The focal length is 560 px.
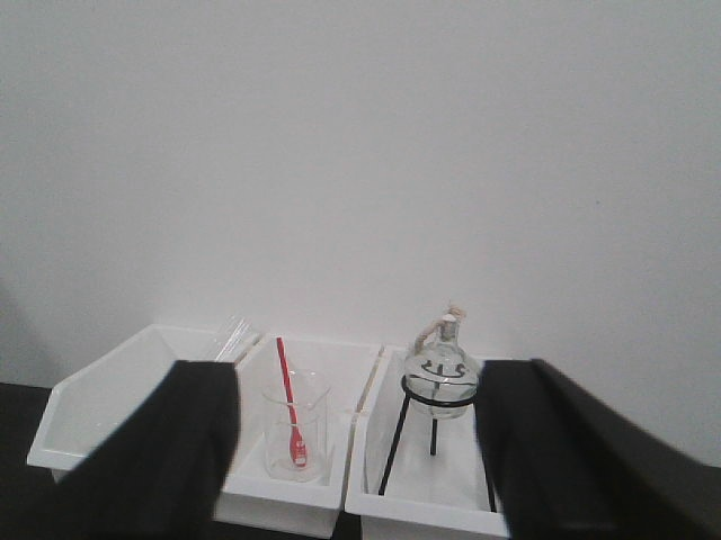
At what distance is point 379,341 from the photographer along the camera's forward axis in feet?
2.304

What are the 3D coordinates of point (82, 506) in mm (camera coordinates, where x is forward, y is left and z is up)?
(72, 35, -33)

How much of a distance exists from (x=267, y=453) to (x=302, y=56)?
0.453m

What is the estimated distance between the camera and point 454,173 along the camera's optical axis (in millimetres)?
640

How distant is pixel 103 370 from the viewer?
2.114 feet

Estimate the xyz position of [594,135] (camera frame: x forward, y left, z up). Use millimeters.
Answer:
(608, -256, 127)

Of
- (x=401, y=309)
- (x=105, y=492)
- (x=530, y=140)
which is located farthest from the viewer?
(x=401, y=309)

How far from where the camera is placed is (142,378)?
0.703m

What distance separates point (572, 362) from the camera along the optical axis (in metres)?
0.667

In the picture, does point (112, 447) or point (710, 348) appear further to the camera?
point (710, 348)

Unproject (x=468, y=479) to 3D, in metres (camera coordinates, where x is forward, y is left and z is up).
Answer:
(0.599, -0.117, -0.244)

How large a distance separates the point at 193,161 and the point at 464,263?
1.162 ft

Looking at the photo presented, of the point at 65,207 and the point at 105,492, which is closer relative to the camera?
the point at 105,492

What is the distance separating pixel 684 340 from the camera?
64.0cm

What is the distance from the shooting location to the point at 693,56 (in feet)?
1.890

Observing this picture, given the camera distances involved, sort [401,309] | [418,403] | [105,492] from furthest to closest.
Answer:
1. [401,309]
2. [418,403]
3. [105,492]

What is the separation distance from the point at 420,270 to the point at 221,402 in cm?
57.8

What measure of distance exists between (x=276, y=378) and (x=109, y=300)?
256 mm

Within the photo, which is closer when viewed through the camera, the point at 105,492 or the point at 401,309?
the point at 105,492

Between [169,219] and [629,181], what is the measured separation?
0.547 m

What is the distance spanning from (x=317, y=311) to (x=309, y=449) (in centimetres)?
16.6

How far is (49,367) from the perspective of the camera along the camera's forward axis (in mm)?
792

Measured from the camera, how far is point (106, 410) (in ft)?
2.101
